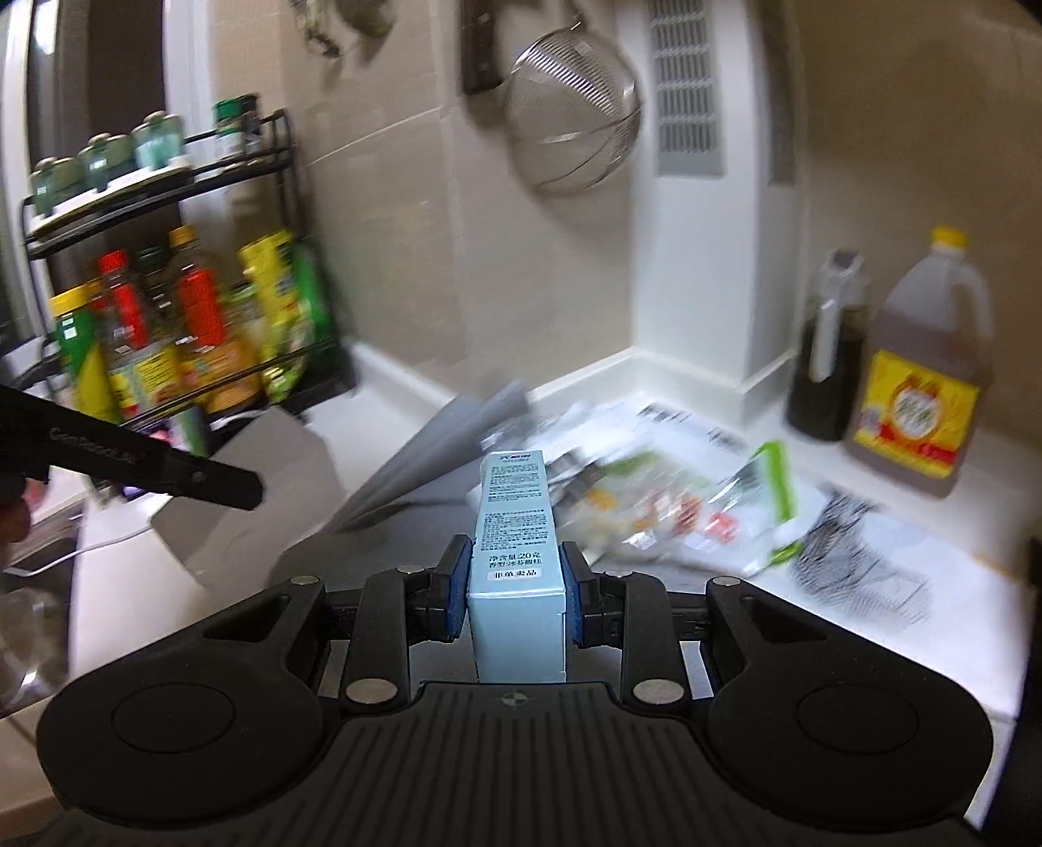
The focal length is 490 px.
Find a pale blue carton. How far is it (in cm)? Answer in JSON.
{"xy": [516, 522], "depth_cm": 13.1}
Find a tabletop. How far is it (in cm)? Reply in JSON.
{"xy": [915, 632], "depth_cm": 23.9}
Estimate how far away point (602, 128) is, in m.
0.343
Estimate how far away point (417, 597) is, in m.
0.096
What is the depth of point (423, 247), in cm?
41.7
